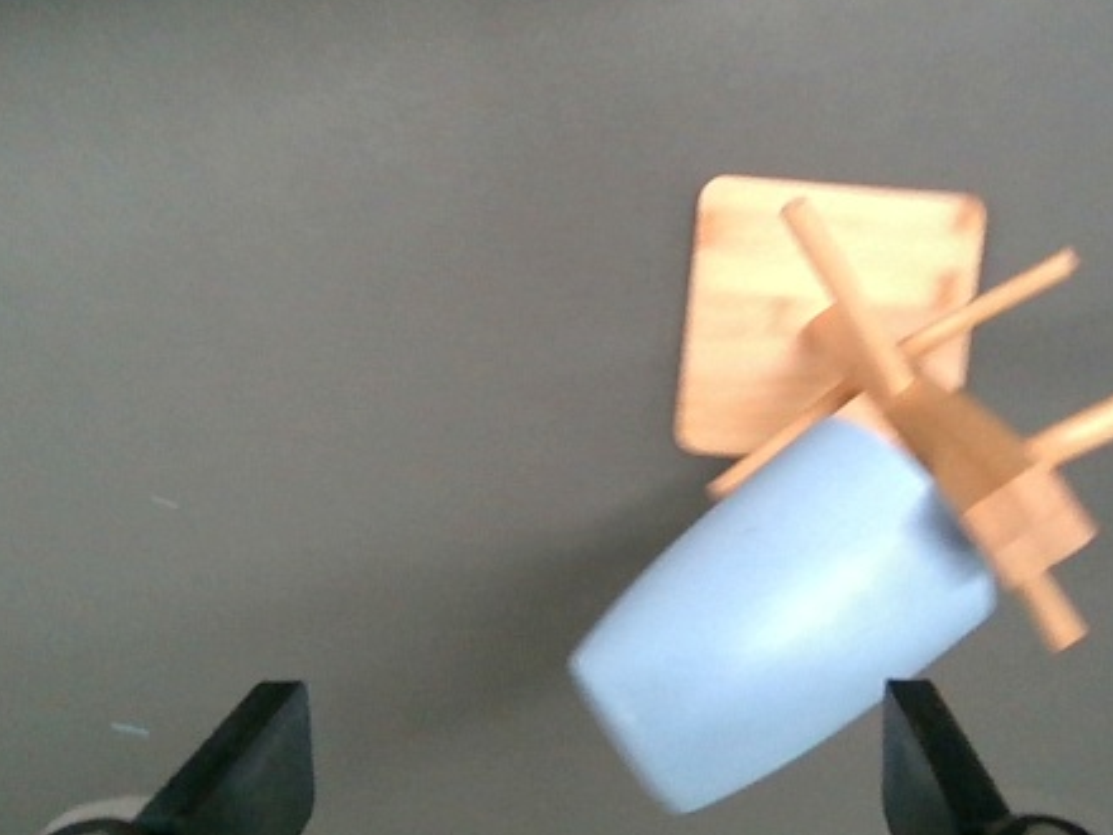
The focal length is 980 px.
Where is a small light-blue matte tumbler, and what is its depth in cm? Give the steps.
Location: (828, 580)
Opposite edges: (618, 748), (936, 493)
Size in the image = sqrt((936 - 618)**2 + (748 - 493)**2) = 408 px
True size ~ 11.2 cm
Distance = focal length * true size / size in the image = 980 * 11.2 / 408 = 26.9 cm
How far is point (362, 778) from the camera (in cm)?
64.1
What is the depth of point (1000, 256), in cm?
56.8
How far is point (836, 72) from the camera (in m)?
0.55
